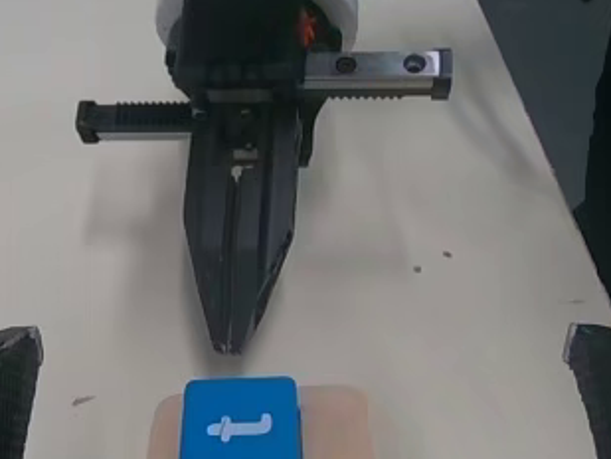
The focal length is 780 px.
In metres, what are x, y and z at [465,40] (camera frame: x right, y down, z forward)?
(0.079, -0.093, 0.401)

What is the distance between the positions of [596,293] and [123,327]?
15.4 centimetres

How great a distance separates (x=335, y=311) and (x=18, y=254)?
125 mm

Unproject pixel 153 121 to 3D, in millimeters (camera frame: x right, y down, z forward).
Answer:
(-48, -34, 248)

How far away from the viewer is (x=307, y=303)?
0.261 meters

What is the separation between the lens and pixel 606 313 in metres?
0.250

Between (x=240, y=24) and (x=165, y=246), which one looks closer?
(x=240, y=24)

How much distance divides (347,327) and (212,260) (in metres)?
0.053

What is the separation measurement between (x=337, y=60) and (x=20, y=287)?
0.456ft

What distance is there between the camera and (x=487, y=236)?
0.929ft

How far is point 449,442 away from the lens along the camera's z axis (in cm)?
21.5

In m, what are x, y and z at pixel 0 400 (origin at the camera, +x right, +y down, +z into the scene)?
(-0.034, 0.019, 0.085)

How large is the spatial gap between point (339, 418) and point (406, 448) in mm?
20

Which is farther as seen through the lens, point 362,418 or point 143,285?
point 143,285

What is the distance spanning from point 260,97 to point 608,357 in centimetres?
15.6

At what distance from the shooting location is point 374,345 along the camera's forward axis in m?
0.245

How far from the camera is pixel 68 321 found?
26.1cm

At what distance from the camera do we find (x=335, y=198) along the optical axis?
306 mm

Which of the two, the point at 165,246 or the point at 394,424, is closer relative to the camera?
the point at 394,424

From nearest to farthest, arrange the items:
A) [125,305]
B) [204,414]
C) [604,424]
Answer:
[604,424] < [204,414] < [125,305]

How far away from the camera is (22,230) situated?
0.302m

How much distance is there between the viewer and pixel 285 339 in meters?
0.248

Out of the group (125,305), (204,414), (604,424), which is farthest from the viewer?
(125,305)
